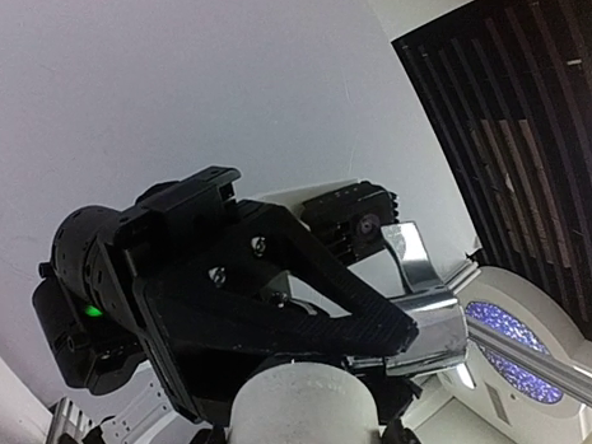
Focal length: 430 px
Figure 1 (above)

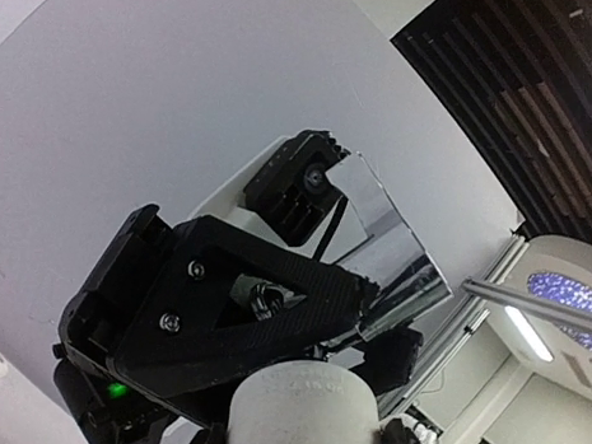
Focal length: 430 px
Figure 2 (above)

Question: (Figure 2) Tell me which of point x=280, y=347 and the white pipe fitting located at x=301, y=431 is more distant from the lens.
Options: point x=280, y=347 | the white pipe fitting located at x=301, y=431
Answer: point x=280, y=347

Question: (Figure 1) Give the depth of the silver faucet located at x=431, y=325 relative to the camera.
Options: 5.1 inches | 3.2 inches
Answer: 5.1 inches

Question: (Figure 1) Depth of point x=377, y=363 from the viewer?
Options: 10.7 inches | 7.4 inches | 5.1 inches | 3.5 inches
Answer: 5.1 inches

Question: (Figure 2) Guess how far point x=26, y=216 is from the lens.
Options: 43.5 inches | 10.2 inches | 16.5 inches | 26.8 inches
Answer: 26.8 inches

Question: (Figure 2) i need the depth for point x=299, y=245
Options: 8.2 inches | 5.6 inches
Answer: 8.2 inches

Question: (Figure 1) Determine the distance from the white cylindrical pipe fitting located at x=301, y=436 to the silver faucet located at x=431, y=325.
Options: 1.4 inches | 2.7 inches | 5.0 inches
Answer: 2.7 inches

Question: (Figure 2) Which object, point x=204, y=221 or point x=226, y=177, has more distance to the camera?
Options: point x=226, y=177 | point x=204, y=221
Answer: point x=226, y=177

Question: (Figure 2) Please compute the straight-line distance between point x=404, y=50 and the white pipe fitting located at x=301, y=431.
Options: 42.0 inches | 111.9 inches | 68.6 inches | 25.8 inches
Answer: 111.9 inches

